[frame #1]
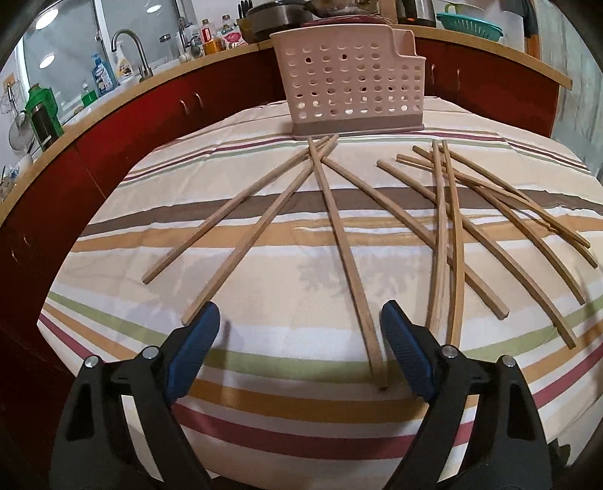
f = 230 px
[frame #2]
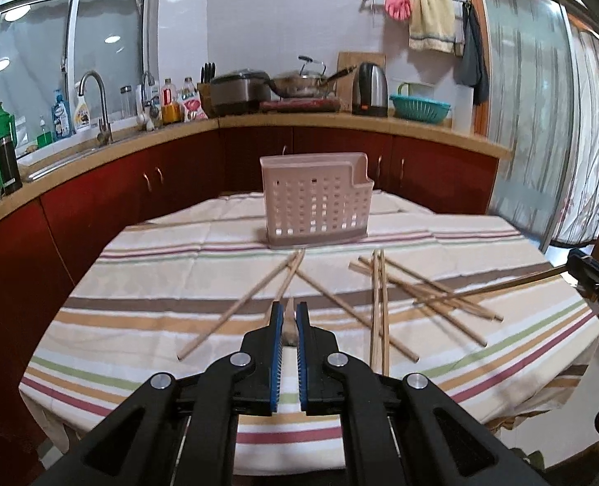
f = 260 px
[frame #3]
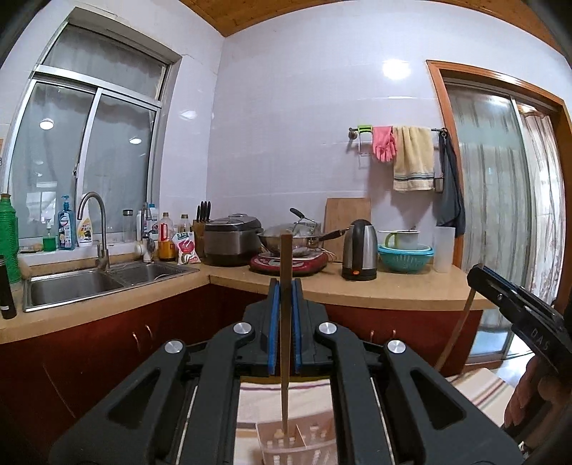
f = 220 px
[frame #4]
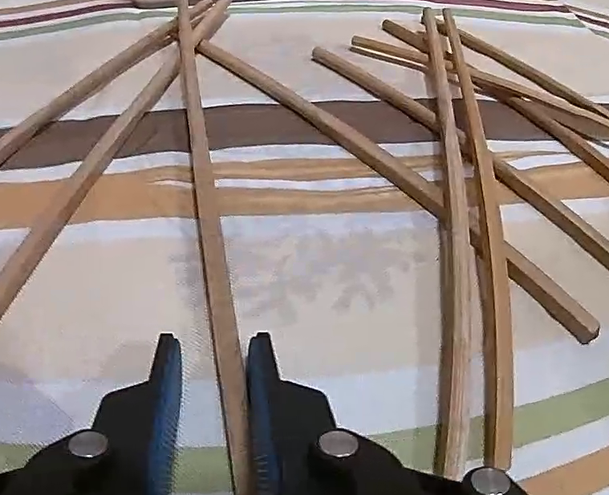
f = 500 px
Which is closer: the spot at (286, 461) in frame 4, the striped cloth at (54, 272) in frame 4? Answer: The spot at (286, 461) in frame 4.
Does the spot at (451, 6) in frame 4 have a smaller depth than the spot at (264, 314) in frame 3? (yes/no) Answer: No.
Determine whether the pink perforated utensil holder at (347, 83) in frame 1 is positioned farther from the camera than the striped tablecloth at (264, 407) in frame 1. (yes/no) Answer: Yes.
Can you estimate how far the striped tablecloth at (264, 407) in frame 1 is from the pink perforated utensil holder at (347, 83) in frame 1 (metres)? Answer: 0.301 m.
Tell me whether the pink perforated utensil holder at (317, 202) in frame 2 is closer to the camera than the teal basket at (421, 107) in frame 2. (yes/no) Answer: Yes.
